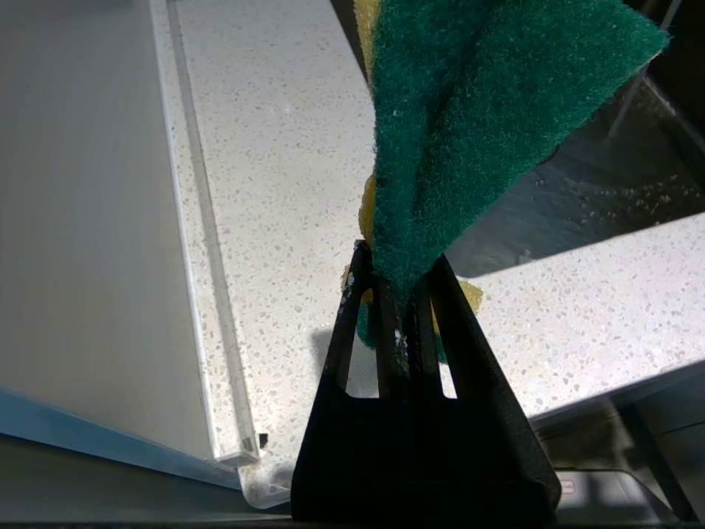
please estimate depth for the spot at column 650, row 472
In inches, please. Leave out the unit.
37.6
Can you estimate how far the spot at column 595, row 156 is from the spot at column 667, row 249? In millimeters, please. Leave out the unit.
376
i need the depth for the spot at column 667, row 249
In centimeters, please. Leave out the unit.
35.8
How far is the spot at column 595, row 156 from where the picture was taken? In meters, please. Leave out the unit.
0.688
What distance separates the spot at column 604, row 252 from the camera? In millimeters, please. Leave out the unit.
357
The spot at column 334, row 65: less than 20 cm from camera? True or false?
False.
